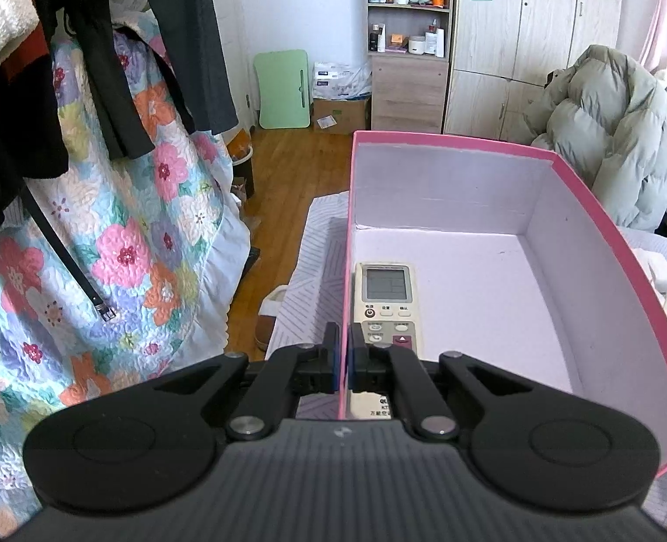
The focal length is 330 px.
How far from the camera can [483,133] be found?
177.3 cm

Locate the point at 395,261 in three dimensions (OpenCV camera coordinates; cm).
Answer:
(5.8, -0.9, 30.5)

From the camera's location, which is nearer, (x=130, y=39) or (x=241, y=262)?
(x=130, y=39)

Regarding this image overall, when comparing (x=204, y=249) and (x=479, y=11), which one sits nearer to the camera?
(x=204, y=249)

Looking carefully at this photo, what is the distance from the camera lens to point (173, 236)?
33.84 inches

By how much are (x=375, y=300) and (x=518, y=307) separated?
0.445 ft

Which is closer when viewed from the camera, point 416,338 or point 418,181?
point 416,338

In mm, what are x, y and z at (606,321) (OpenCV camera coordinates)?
(209, 43, 182)

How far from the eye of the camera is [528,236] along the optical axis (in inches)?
12.37

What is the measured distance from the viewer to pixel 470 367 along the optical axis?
0.264 feet

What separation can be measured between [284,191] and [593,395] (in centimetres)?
164.5

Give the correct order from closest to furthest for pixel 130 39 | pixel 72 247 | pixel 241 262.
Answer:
pixel 72 247
pixel 130 39
pixel 241 262

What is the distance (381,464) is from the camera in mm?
50

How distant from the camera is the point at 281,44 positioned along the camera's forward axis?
177.6 cm

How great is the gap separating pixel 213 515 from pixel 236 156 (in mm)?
1553

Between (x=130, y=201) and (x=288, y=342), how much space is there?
2.047ft

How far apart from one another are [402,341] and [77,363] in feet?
2.171

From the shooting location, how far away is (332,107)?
1.948m

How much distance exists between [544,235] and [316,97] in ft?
6.533

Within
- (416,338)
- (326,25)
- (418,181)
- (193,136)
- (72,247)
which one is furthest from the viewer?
(326,25)

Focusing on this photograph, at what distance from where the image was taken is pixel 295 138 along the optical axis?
2099 millimetres

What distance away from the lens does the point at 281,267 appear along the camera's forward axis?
1310mm

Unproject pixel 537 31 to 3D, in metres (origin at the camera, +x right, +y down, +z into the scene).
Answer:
(1.163, -1.346, 1.189)
